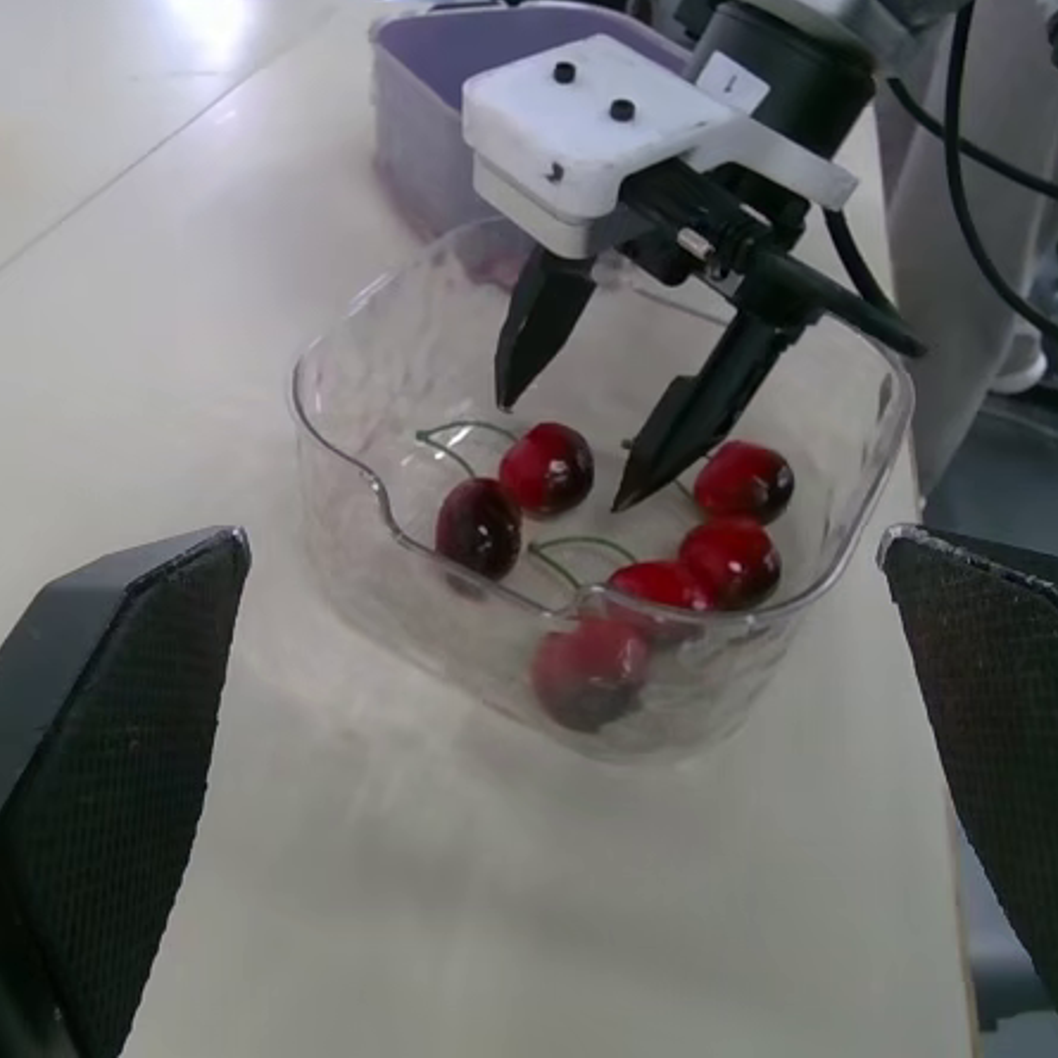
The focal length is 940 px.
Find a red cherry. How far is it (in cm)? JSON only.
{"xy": [545, 474], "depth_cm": 30.7}
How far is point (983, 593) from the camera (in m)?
0.084
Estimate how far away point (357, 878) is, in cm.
22.5
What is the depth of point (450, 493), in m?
0.292
